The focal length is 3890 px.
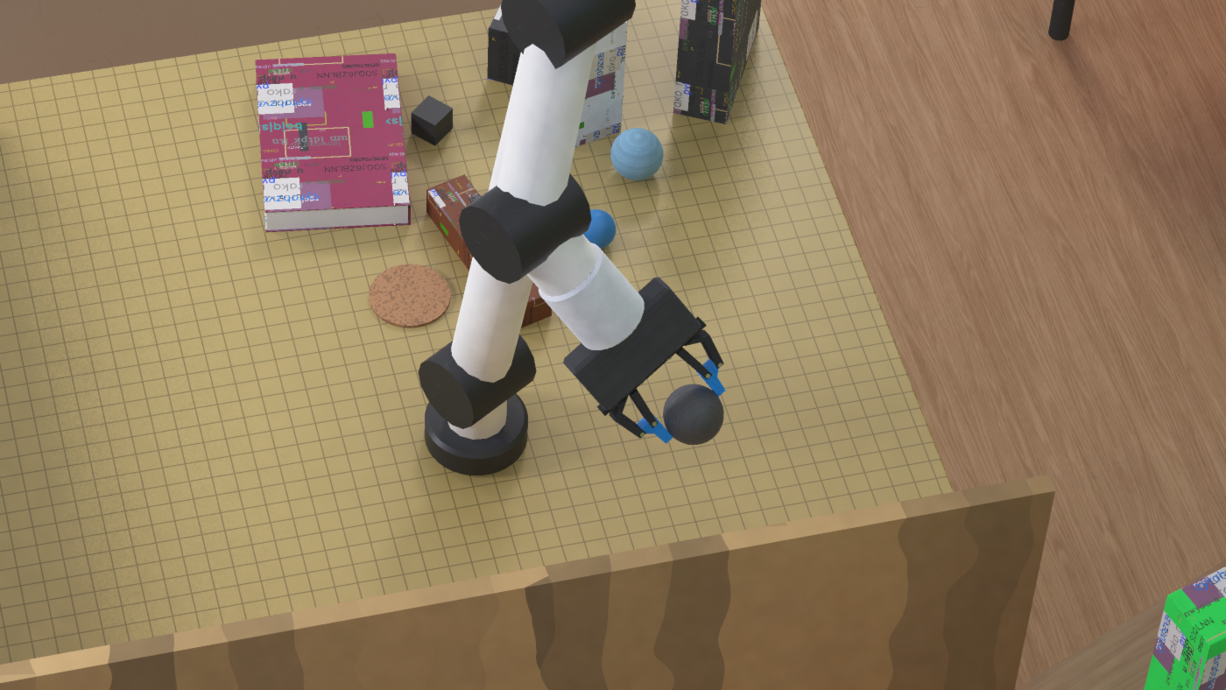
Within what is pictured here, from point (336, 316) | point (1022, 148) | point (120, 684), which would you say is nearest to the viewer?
point (120, 684)

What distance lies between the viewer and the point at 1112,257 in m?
4.994

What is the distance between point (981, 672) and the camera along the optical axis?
384.0 cm

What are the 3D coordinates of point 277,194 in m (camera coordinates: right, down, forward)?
(-0.356, -0.159, 4.118)

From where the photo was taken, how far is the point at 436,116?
13.781 feet

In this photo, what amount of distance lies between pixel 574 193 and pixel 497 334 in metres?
0.365

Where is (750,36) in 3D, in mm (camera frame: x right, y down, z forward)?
(151, -341, 4290)

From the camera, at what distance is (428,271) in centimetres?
409.4

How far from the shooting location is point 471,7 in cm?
483.2

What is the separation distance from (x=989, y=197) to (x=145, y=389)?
1.465m

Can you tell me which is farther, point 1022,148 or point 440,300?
point 1022,148

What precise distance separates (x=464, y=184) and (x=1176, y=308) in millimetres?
1200

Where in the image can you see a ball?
(693,414)

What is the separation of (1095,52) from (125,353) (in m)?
1.727

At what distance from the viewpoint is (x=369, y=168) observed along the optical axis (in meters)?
4.148

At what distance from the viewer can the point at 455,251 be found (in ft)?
13.503

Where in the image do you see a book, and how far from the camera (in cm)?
[332,143], 417.0 cm

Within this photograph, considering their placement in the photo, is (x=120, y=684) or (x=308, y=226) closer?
(x=120, y=684)

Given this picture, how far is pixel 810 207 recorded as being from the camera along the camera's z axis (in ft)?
13.717
